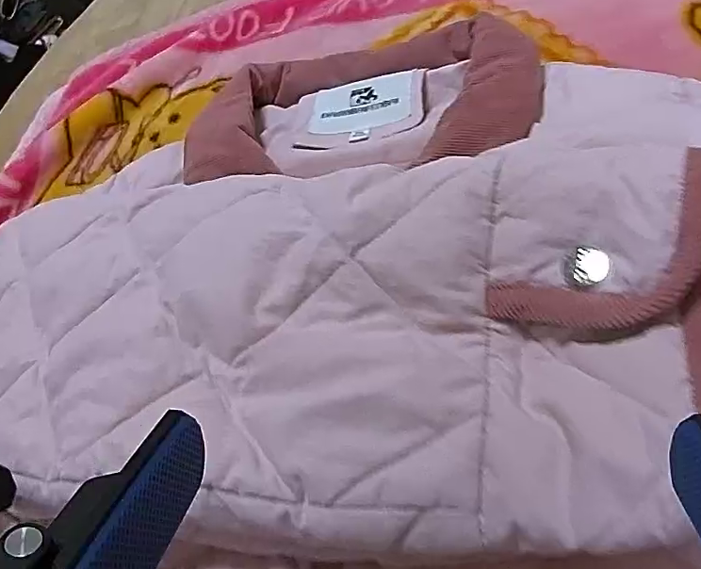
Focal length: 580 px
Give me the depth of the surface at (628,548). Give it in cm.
Estimated at 13.4 cm.
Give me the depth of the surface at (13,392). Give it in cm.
Estimated at 24.7 cm.
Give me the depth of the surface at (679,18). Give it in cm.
Estimated at 34.9 cm.
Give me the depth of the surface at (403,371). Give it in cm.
Estimated at 18.3 cm.
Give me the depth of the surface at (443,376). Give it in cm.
Estimated at 17.8 cm.
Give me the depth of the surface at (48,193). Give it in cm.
Estimated at 51.2 cm.
